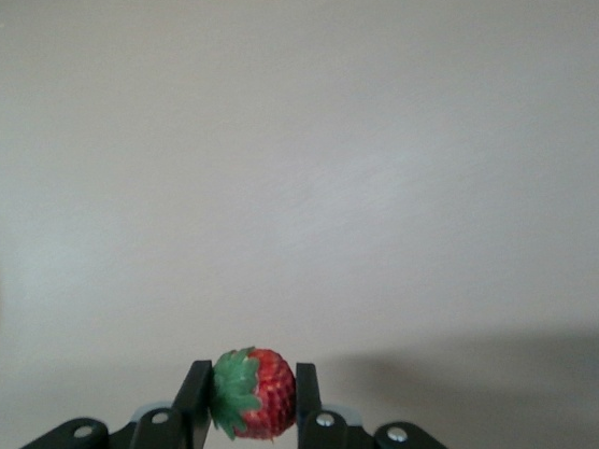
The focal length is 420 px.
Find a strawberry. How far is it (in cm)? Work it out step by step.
Pixel: (253, 394)
Edge pixels: (252, 347), (252, 437)
Size in pixels = 437 - 347 = 90 px
Actual size ≈ 3.0 cm
Depth = focal length × actual size / size in pixels = 420 × 3.0 / 90 = 14.0 cm
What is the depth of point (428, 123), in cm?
23.2
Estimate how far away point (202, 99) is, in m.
0.287
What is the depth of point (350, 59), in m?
0.250
